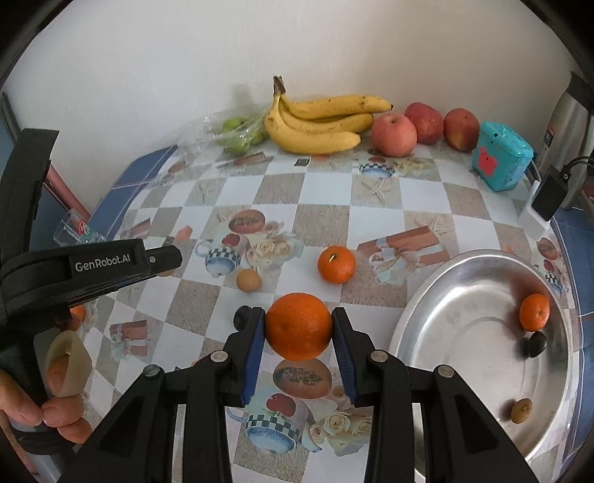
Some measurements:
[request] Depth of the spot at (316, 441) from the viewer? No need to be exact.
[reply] 15 cm
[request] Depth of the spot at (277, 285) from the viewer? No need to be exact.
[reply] 24 cm
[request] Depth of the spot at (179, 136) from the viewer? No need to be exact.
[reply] 51 cm
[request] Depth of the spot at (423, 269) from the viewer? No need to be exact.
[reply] 21 cm
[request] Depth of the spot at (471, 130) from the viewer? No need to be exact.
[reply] 25 cm
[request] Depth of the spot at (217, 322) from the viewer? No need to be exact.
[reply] 23 cm
